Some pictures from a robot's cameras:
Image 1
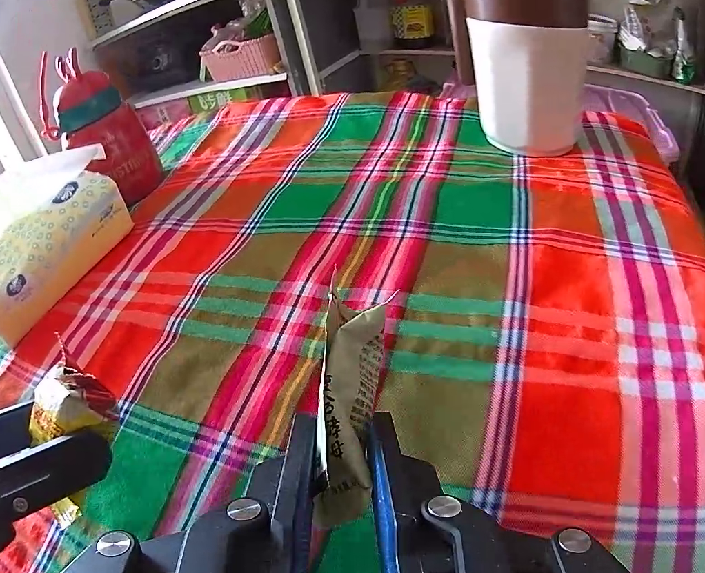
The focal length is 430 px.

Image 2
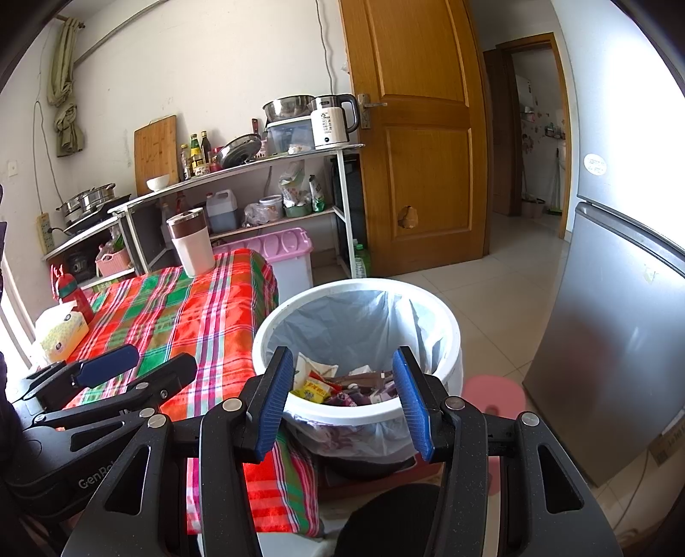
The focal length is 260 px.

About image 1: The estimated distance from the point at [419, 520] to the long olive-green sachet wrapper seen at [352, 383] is 48 mm.
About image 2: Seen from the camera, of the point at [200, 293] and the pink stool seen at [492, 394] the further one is the pink stool seen at [492, 394].
